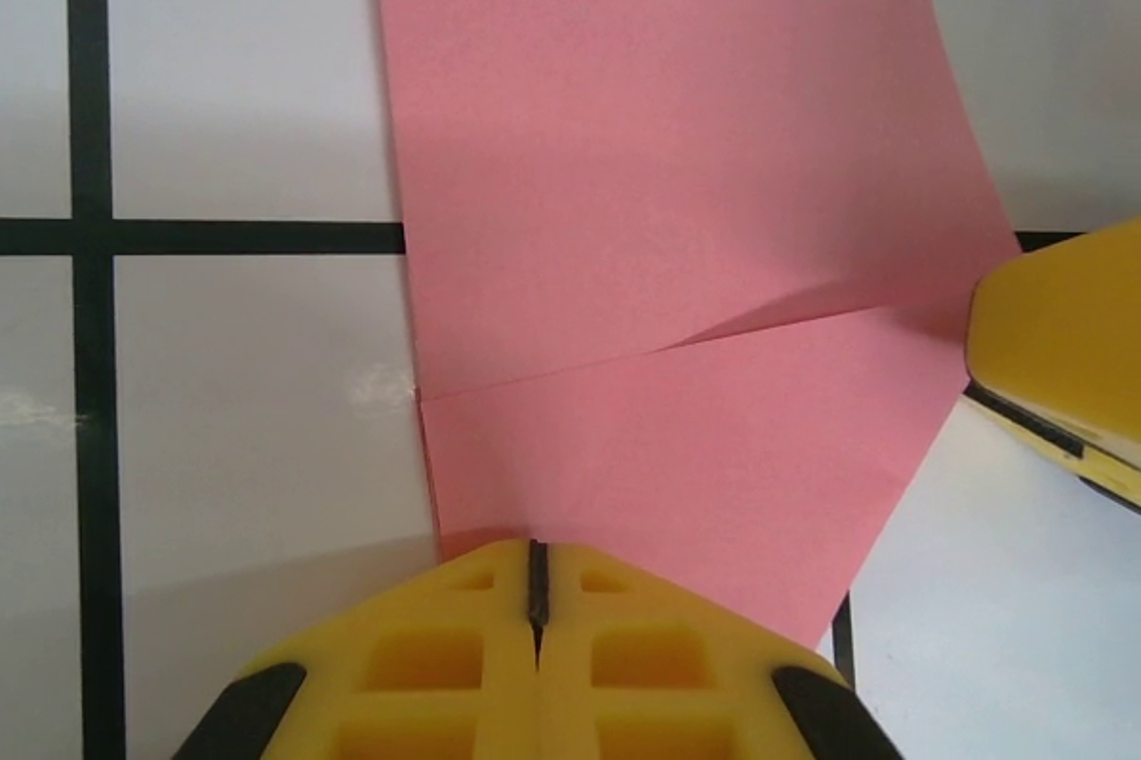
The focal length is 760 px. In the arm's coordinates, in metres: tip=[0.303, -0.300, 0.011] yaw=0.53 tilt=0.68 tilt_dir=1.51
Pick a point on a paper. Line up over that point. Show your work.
Paper: at (680, 126)
Going straight down, the gripper lands at: (526, 574)
Gap right in the image ≈ 0.025 m
Gap up in the image ≈ 0.062 m
Image right, in the arm's axes = (cos(yaw), sin(yaw)) = (cos(0.53), sin(0.53)) = (0.863, 0.506)
Image up, in the arm's axes = (-sin(yaw), cos(yaw)) = (-0.506, 0.863)
Move = gap right × image right + gap up × image up = 0.025 × (0.863, 0.506) + 0.062 × (-0.506, 0.863) = (-0.010, 0.066) m
Goal = tip + move = (0.303, -0.300) + (-0.010, 0.066) = (0.293, -0.234) m
Distance to move = √((-0.010)² + 0.066²) = 0.067 m
Lined up before the move (within 0.02 m)? 0.067 ≥ 0.02, so no
